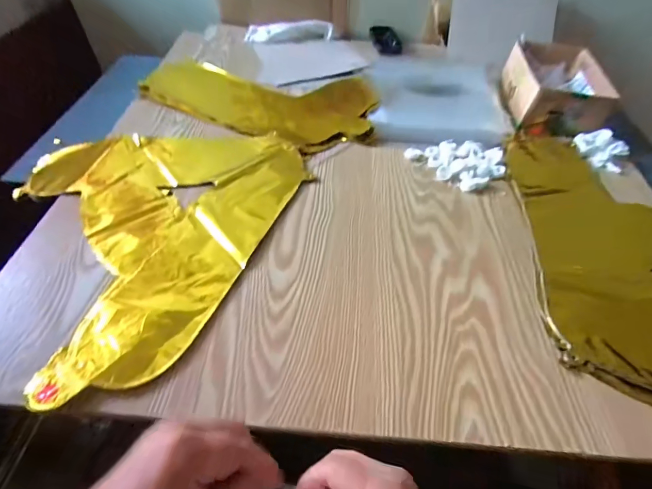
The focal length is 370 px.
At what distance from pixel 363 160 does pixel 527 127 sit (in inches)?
11.34

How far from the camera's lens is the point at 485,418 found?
313 millimetres

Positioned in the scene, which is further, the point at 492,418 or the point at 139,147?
the point at 139,147

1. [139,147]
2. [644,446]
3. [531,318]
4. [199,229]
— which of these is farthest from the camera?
[139,147]

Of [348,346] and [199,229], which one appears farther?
[199,229]

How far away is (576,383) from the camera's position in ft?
1.108

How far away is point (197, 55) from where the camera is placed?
75.4cm

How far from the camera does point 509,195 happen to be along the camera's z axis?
50.4 cm

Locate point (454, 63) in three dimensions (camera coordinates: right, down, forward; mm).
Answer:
(264, -373, 751)

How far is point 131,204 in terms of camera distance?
0.464 meters

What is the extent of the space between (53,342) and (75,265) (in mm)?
94

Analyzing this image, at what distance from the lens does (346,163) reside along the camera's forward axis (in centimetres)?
53.8

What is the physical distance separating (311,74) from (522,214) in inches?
19.61

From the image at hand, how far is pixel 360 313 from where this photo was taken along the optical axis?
0.377 metres

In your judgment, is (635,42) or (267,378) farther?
(635,42)

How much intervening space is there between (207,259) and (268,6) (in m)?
0.724

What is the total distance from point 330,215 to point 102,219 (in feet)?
0.913

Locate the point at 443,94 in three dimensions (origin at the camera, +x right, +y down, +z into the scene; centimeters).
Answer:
(21.6, -27.5, 66.9)

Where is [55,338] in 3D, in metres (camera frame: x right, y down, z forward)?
(-0.259, 0.090, 0.349)

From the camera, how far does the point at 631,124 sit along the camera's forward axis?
749 mm

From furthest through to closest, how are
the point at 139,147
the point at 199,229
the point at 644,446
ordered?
the point at 139,147 → the point at 199,229 → the point at 644,446

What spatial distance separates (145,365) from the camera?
32.6 centimetres

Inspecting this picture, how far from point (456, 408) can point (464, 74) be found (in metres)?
0.637
